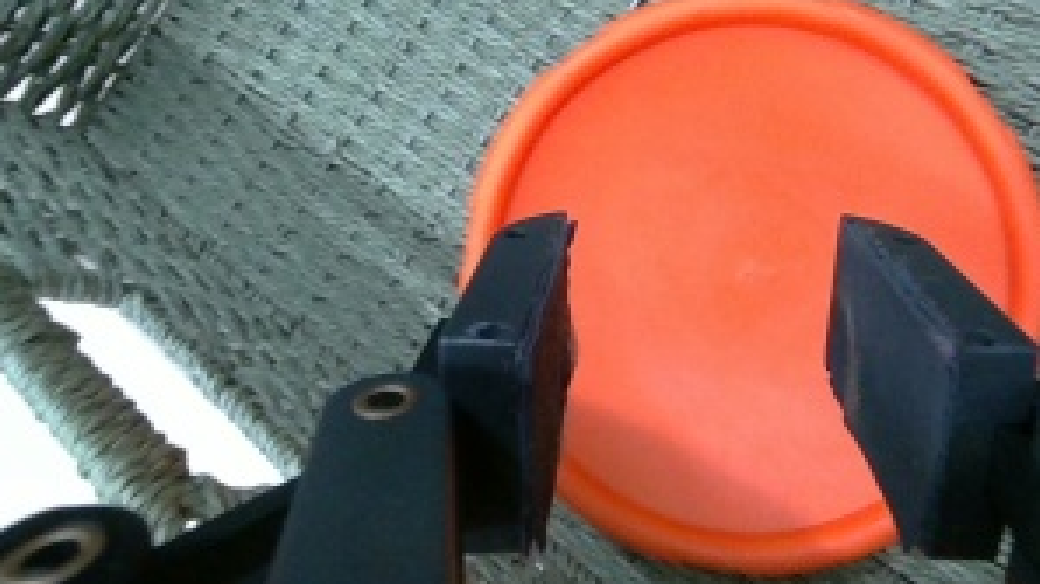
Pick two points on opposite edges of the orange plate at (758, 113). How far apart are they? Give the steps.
True size ≈ 15.4 cm
Opposite edges: (574, 510), (910, 31)
Size in the image = sqrt((910 - 574)^2 + (510 - 31)^2) = 585 px
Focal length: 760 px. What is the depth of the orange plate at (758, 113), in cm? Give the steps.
Depth = focal length * true size / size in the image = 760 * 15.4 / 585 = 20.0 cm
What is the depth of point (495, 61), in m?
0.267
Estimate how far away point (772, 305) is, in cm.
20.4
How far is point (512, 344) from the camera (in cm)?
7.3
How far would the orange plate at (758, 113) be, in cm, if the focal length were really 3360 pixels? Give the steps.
Depth = focal length * true size / size in the image = 3360 * 15.4 / 585 = 88.5 cm
